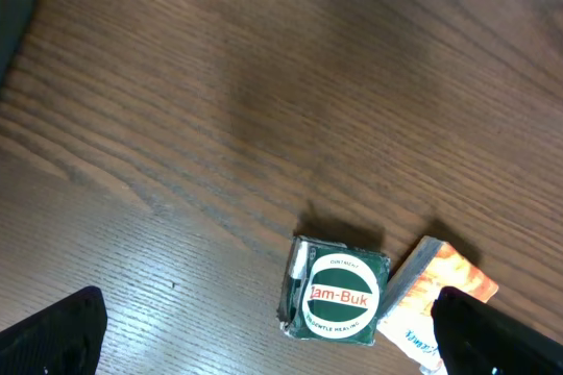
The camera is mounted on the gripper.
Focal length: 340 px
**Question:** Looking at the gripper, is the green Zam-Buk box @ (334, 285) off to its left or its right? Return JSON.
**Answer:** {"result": "right"}

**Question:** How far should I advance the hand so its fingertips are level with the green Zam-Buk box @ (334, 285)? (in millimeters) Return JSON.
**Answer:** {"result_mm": 94}

